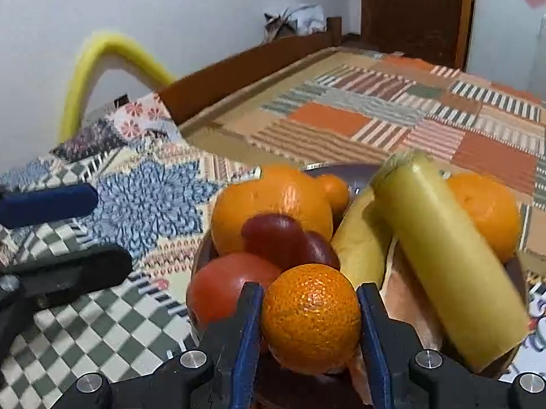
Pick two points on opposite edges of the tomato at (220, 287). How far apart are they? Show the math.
Physical span ≈ 3.9 cm
Edges: (189, 309), (264, 257)
Span in pixels = √((264 - 189)² + (309 - 257)²) = 91 px
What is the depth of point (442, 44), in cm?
224.9
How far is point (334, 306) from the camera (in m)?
0.10
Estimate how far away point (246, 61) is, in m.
0.90
